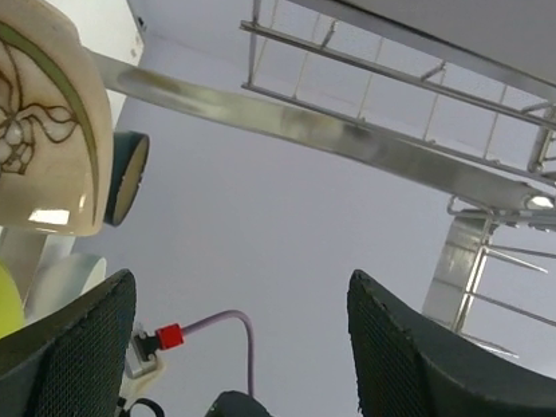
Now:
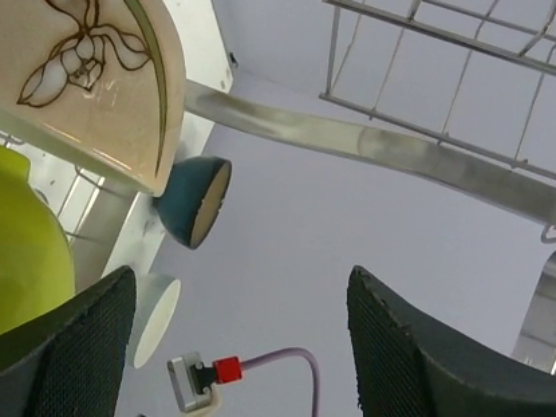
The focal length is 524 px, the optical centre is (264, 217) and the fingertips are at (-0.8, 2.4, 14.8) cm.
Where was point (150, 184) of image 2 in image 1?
[87, 233]
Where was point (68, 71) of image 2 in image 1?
[1, 161]
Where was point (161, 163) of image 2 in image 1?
[97, 213]
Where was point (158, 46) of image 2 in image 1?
[83, 107]
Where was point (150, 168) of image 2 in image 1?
[87, 220]
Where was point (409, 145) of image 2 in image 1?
[327, 127]
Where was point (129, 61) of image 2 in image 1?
[57, 133]
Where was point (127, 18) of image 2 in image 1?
[51, 91]
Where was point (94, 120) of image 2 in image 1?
[30, 198]
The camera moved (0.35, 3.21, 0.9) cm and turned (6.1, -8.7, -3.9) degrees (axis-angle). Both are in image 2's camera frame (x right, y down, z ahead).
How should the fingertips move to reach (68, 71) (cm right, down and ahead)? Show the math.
Same point in image 1: (1, 161)
Lens distortion: small
With the camera's turn undone = (1, 161) rotated by (-6.1, 8.7, 3.9) degrees = (98, 205)
Shift in y = 205 - 71 = 134 px
Pixels from centre = 205 - 217 = -12 px
Depth = (focal length * move down - pixels from centre * move ahead) / shift = (524 * 3.21 - (-12) * 0.9) / 134 = (1682.04 - (-10.8)) / 134 = 1692.84 / 134 = 12.6 cm
Right of the camera = (x - centre x) * depth / focal length = (68 - 264) * 12.6 / 524 = -4.7 cm
Down from the camera = (y - centre y) * depth / focal length = (71 - 217) * 12.6 / 524 = -3.5 cm
Offset = (right, down, depth) - fingertips = (-4.7, -3.5, 12.6) - (-0.8, 2.4, 14.8) = (-3.9, -5.9, -2.2) cm
Is that point where the fingertips would close? no
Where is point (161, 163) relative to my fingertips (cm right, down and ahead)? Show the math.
Same point in image 1: (97, 213)
Lens distortion: small
With the camera's turn undone = (97, 213) rotated by (-6.1, 8.7, 3.9) degrees = (180, 260)
Shift in y = 260 - 163 = 97 px
Pixels from centre = 260 - 217 = 43 px
Depth = (focal length * move down - pixels from centre * move ahead) / shift = (524 * 3.21 - 43 * 0.9) / 97 = (1682.04 - 38.7) / 97 = 1643.34 / 97 = 16.9 cm
Right of the camera = (x - centre x) * depth / focal length = (161 - 264) * 16.9 / 524 = -3.3 cm
Down from the camera = (y - centre y) * depth / focal length = (163 - 217) * 16.9 / 524 = -1.7 cm
Offset = (right, down, depth) - fingertips = (-3.3, -1.7, 16.9) - (-0.8, 2.4, 14.8) = (-2.5, -4.1, 2.1) cm
Is that point where the fingertips would close? no
